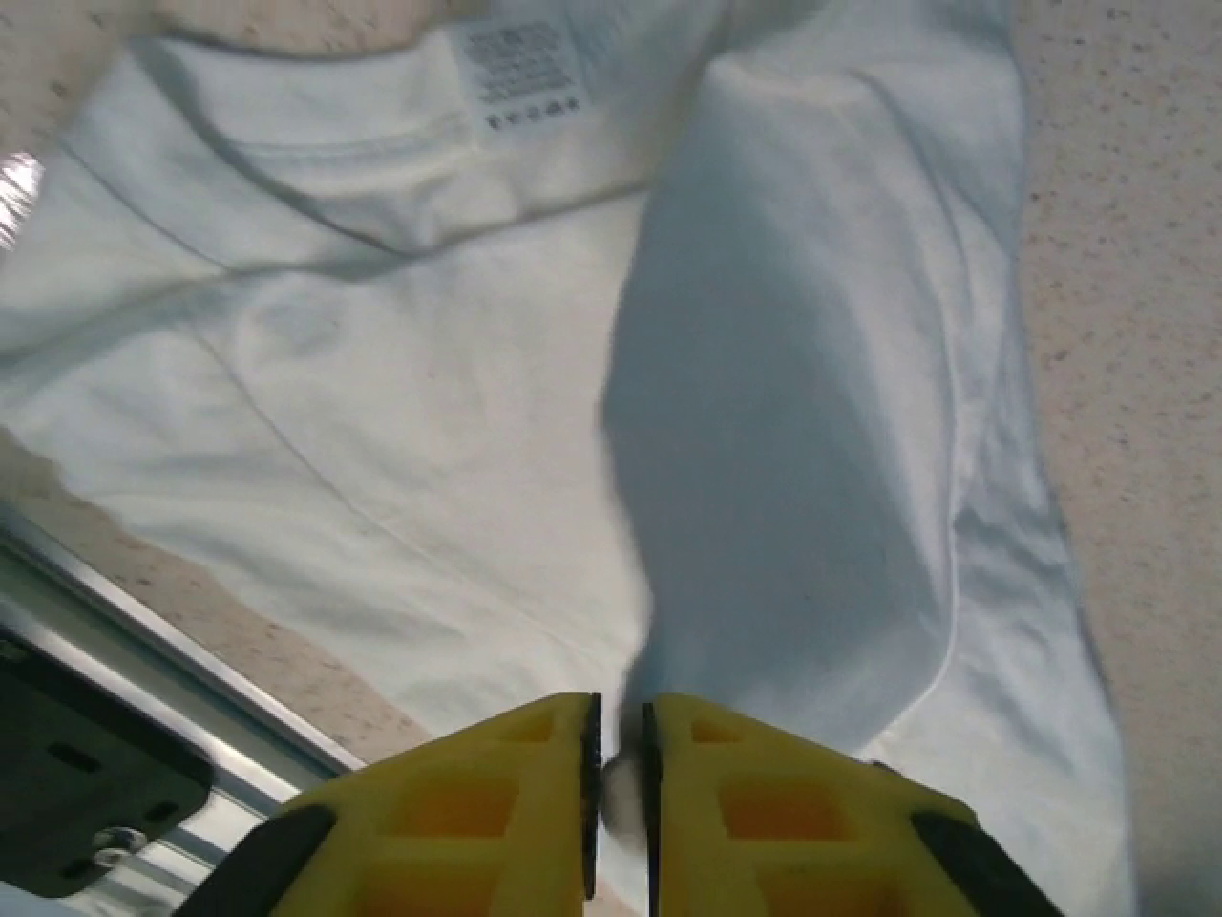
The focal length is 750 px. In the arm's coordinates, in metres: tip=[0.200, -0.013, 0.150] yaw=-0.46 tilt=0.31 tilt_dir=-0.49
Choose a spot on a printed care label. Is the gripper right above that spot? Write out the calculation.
Printed care label: at (520, 67)
Going straight down, the gripper lands at: (475, 360)
Error right in the image ≈ 0.018 m
Error up in the image ≈ 0.075 m
Image right, in the arm's axes = (cos(yaw), sin(yaw)) = (cos(-0.46), sin(-0.46)) = (0.896, -0.444)
Image up, in the arm's axes = (-sin(yaw), cos(yaw)) = (0.444, 0.896)
Move = error right · image right + error up · image up = 0.018 · (0.896, -0.444) + 0.075 · (0.444, 0.896) = (0.049, 0.059) m
New position = tip + move = (0.200, -0.013) + (0.049, 0.059) = (0.249, 0.046) m
Distance to move = √(0.049² + 0.059²) = 0.077 m
Lined up (within 0.02 m)? 0.077 ≥ 0.02, so no
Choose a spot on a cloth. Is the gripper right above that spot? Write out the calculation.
Cloth: at (302, 319)
Going straight down, the gripper lands at: (475, 360)
Error right in the image ≈ -0.044 m
Error up in the image ≈ 0.016 m
Image right, in the arm's axes = (cos(yaw), sin(yaw)) = (cos(-0.46), sin(-0.46)) = (0.896, -0.444)
Image up, in the arm's axes = (-sin(yaw), cos(yaw)) = (0.444, 0.896)
Move = error right · image right + error up · image up = -0.044 · (0.896, -0.444) + 0.016 · (0.444, 0.896) = (-0.032, 0.034) m
New position = tip + move = (0.200, -0.013) + (-0.032, 0.034) = (0.168, 0.021) m
Distance to move = √((-0.032)² + 0.034²) = 0.047 m
Lined up (within 0.02 m)? 0.047 ≥ 0.02, so no
